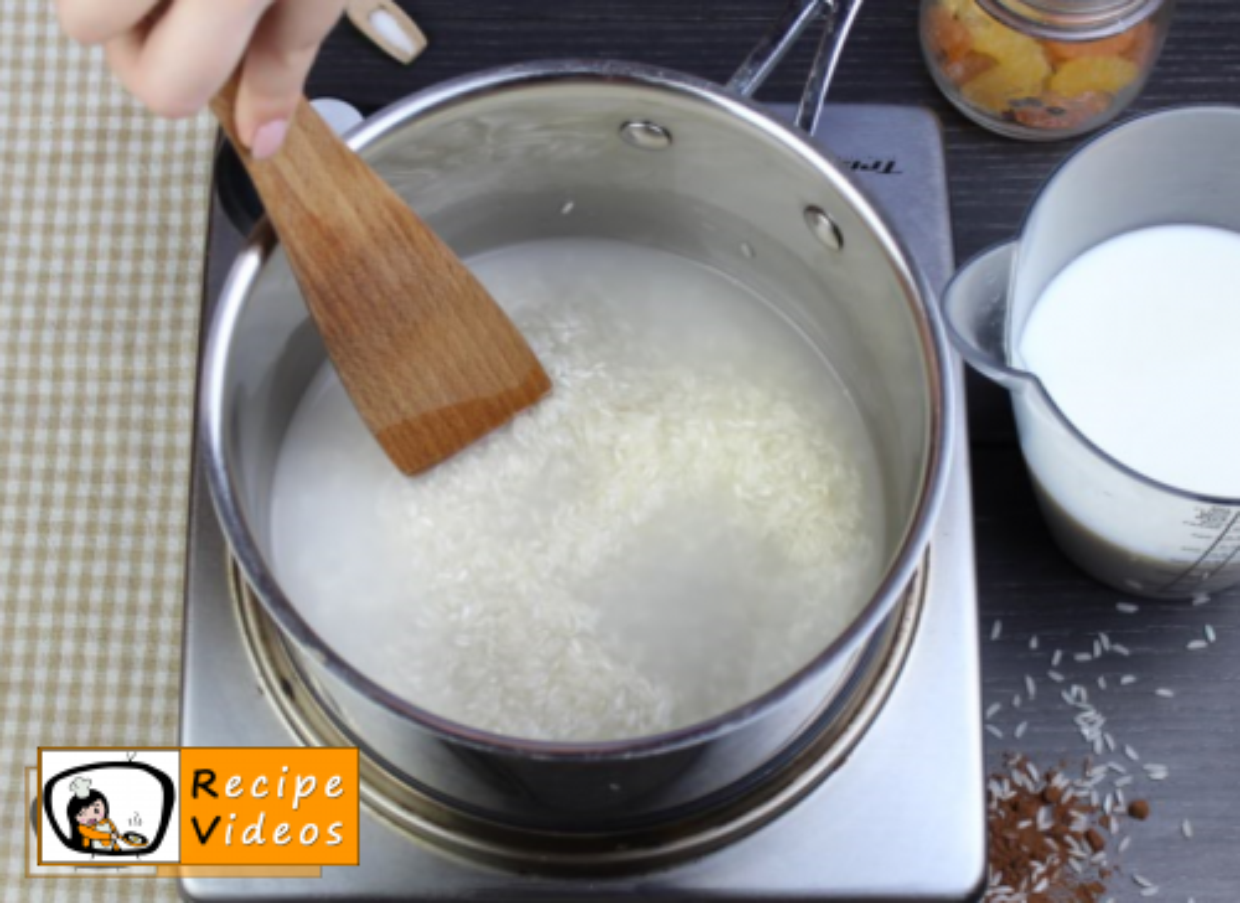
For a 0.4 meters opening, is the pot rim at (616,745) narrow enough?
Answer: Yep
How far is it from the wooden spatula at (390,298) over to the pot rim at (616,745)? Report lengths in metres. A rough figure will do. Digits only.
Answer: 0.16
